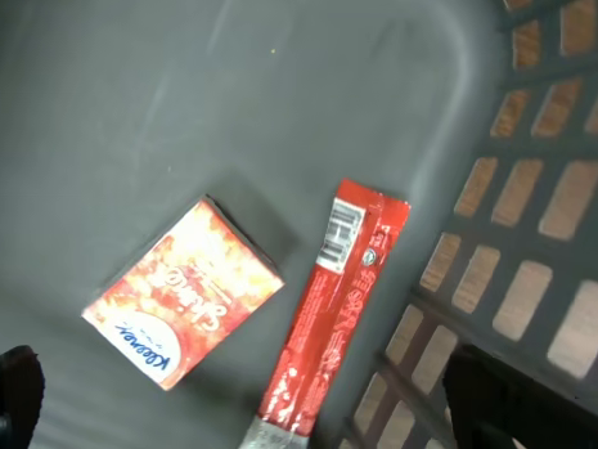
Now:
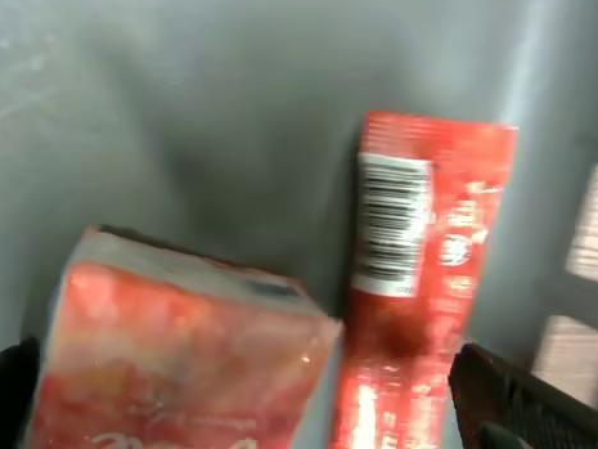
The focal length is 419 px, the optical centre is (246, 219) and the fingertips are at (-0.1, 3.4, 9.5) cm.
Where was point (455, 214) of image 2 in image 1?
[372, 239]
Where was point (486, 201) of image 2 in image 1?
[390, 237]
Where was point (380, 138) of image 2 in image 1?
[344, 194]
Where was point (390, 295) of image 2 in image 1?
[329, 269]
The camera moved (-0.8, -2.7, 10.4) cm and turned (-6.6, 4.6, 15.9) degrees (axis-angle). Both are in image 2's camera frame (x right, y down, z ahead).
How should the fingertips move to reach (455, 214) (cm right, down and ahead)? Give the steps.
In image 1: (372, 239)
Lens distortion: small
Without the rotation = (372, 239) rotated by (6.6, -4.6, -15.9) degrees = (331, 161)
Disparity in x = 331 - 455 = -124 px
Pixels from centre = 331 - 246 = 85 px
Depth = (focal length * move right - pixels from centre * move ahead) / disparity = (419 * (-0.8) - 85 * 10.4) / (-124) = (-335.2 - 884) / (-124) = -1219.2 / (-124) = 9.8 cm
Right of the camera = (x - centre x) * depth / focal length = (455 - 246) * 9.8 / 419 = 4.9 cm
Down from the camera = (y - centre y) * depth / focal length = (214 - 219) * 9.8 / 419 = -0.1 cm
Offset = (right, down, depth) - fingertips = (4.9, -0.1, 9.8) - (-0.1, 3.4, 9.5) = (5.0, -3.5, 0.3) cm
Between the fingers? no
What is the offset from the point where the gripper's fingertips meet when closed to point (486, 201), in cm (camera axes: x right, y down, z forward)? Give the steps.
In image 1: (390, 237)
Lens distortion: small
Without the rotation = (390, 237) rotated by (6.6, -4.6, -15.9) degrees = (347, 154)
Disparity in x = 347 - 486 = -139 px
Pixels from centre = 347 - 246 = 101 px
Depth = (focal length * move right - pixels from centre * move ahead) / disparity = (419 * (-0.8) - 101 * 10.4) / (-139) = (-335.2 - 1050.4) / (-139) = -1385.6 / (-139) = 10.0 cm
Right of the camera = (x - centre x) * depth / focal length = (486 - 246) * 10.0 / 419 = 5.7 cm
Down from the camera = (y - centre y) * depth / focal length = (201 - 219) * 10.0 / 419 = -0.4 cm
Offset = (right, down, depth) - fingertips = (5.7, -0.4, 10.0) - (-0.1, 3.4, 9.5) = (5.8, -3.8, 0.5) cm
Between the fingers? no
